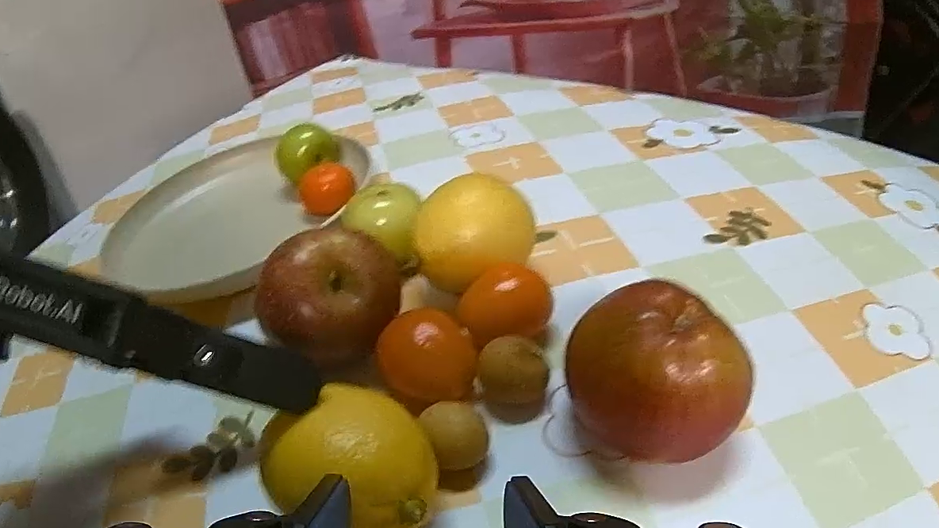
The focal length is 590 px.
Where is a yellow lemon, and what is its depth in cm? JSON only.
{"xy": [473, 225], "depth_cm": 26.2}
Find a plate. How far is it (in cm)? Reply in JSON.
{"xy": [199, 235], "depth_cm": 38.6}
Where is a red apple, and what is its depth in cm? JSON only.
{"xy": [657, 368], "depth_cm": 17.5}
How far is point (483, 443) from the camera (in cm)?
21.1
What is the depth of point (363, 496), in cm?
17.1
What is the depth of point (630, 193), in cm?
33.8
